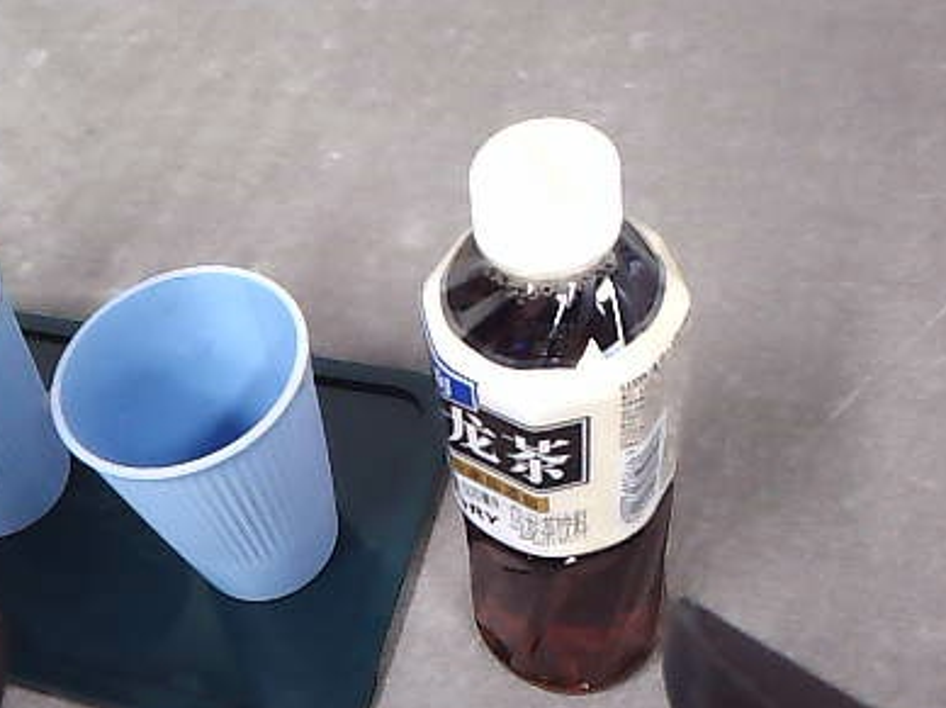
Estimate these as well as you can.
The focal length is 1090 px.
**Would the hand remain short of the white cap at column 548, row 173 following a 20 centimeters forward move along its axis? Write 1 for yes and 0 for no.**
0

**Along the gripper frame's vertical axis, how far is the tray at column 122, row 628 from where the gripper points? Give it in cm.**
The up/down offset of the tray at column 122, row 628 from the tool axis, in the gripper's own frame, is 16.4 centimeters down.

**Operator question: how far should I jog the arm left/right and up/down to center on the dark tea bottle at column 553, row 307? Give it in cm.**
4.6 centimeters to the right and 0.2 centimeters up, then it's aligned.

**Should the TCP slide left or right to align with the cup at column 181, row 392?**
Left for the cup at column 181, row 392.

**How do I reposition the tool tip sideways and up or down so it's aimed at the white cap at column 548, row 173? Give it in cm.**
4.3 centimeters to the right and 3.0 centimeters up to line up with the white cap at column 548, row 173.

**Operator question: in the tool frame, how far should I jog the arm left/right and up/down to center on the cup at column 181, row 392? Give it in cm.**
The sideways and vertical offset from the gripper's axis to the cup at column 181, row 392 is 5.5 centimeters to the left and 7.7 centimeters down.

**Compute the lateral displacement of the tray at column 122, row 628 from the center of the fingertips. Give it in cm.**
My estimate is 7.9 centimeters to the left.

